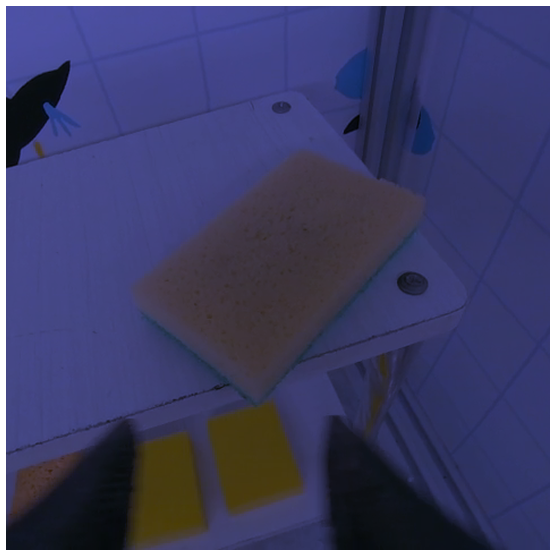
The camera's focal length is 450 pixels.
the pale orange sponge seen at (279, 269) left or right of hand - right
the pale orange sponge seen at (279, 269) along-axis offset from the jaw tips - 9.2 centimetres
